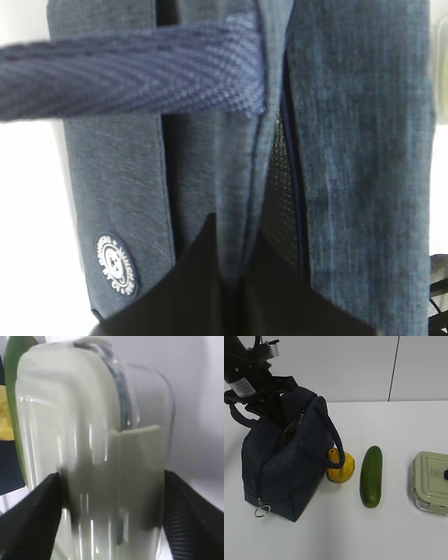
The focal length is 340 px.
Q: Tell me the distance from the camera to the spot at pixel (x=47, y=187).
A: I'd say 11.0 inches.
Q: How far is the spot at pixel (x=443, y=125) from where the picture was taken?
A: Somewhere near 15.5 inches.
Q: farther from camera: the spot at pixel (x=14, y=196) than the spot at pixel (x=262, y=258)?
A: yes
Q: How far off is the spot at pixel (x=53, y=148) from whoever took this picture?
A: The spot at pixel (x=53, y=148) sits about 10.9 inches away.
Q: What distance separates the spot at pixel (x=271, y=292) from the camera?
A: The depth is 2.9 inches.
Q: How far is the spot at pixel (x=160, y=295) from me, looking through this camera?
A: Around 2.8 inches.
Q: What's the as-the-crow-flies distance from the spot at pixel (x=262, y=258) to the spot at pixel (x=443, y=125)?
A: Somewhere around 15.5 inches.
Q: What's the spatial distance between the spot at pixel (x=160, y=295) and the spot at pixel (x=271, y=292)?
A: roughly 0.9 inches
